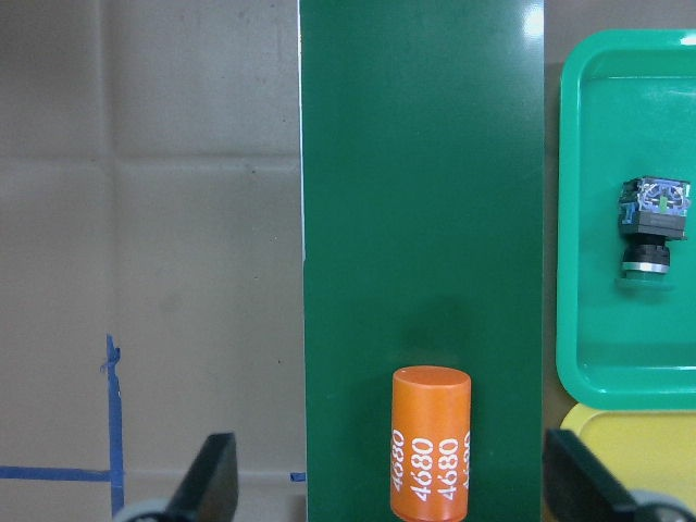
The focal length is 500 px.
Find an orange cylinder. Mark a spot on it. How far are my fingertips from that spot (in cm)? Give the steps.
Where the fingertips would meet: at (388, 446), depth ≈ 16.0 cm
Orange cylinder: at (431, 396), depth ≈ 26.9 cm
Ahead = object depth - fingertip depth = 26.9 - 16.0 = 10.9 cm
Right of the fingertips ≈ 3.0 cm
Down from the fingertips ≈ 1.4 cm
Straight-line distance = √(ahead² + right² + down²) = √(10.9² + 3.0² + 1.4²) = 11.4 cm
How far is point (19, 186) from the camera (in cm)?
38.9
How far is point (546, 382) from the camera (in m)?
0.385
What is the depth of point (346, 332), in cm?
31.4
